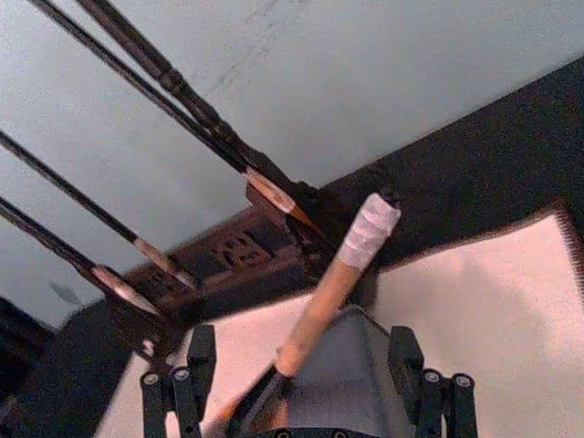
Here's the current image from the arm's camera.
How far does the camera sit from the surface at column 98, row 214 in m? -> 0.332 metres.
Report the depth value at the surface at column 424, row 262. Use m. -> It's roughly 0.307 metres from the lens.
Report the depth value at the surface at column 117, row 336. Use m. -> The surface at column 117, row 336 sits about 0.645 metres away.
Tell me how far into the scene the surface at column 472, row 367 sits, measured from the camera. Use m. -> The depth is 0.236 metres.
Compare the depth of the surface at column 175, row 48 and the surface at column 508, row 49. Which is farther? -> The surface at column 175, row 48.
